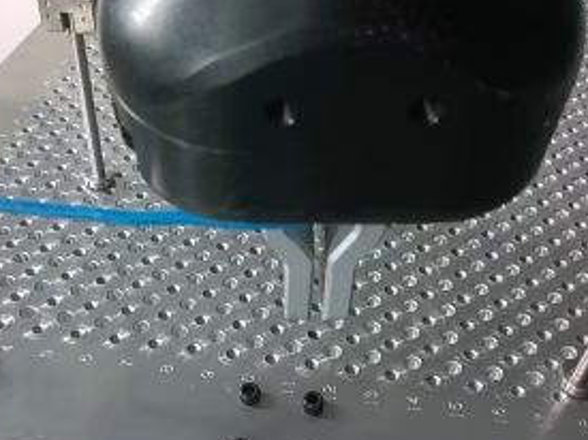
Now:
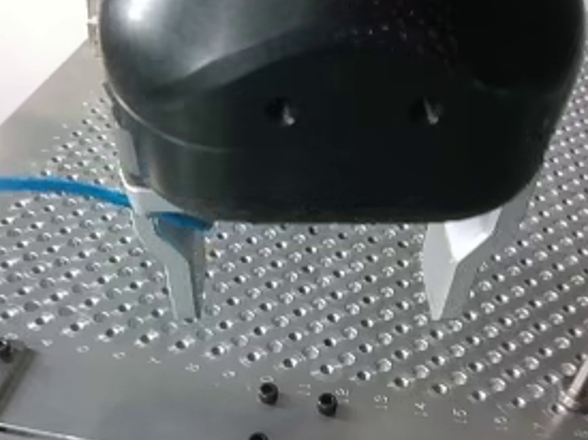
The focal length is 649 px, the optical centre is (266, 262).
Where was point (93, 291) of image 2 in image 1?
[56, 288]
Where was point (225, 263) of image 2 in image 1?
[200, 252]
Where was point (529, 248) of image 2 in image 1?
[523, 223]
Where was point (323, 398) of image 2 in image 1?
[309, 396]
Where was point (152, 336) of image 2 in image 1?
[123, 335]
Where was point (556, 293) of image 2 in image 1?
[554, 270]
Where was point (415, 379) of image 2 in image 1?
[407, 370]
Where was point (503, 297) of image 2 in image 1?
[498, 277]
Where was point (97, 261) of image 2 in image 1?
[60, 255]
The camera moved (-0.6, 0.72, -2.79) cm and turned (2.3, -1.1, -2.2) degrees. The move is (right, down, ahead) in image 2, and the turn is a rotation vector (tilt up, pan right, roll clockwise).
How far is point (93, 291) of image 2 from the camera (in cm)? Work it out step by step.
In image 1: (56, 288)
Lens distortion: small
Without the rotation = (56, 288) rotated by (-2.3, 1.1, 2.2) degrees = (68, 306)
Disparity in x = 68 - 93 = -25 px
Pixels from centre = 68 - 266 = -198 px
Depth = (focal length * move right - pixels from centre * move ahead) / disparity = (649 * (-0.6) - (-198) * (-2.79)) / (-25) = (-389.4 - 552.42) / (-25) = -941.82 / (-25) = 37.7 cm
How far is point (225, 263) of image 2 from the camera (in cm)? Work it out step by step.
In image 1: (200, 252)
Lens distortion: small
Without the rotation = (200, 252) rotated by (-2.3, 1.1, 2.2) degrees = (212, 276)
Disparity in x = 212 - 225 = -13 px
Pixels from centre = 212 - 266 = -54 px
Depth = (focal length * move right - pixels from centre * move ahead) / disparity = (649 * (-0.6) - (-54) * (-2.79)) / (-13) = (-389.4 - 150.66) / (-13) = -540.06 / (-13) = 41.5 cm
